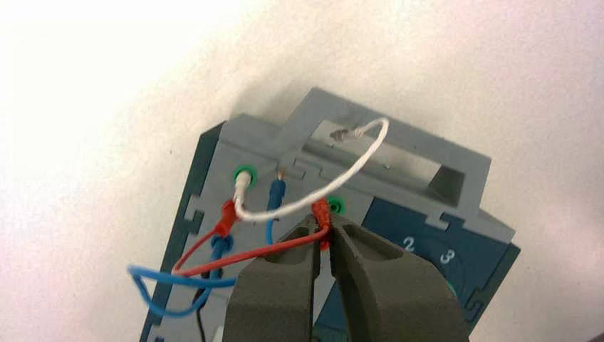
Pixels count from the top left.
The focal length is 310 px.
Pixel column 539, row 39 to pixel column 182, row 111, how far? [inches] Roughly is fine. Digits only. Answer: 12
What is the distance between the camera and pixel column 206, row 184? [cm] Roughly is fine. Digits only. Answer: 18
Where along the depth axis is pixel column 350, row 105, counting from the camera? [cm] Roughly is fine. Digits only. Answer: 17
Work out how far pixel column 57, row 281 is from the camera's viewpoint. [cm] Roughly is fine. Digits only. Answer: 29
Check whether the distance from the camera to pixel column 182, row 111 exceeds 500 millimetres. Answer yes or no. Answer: no
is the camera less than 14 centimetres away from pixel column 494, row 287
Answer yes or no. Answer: no
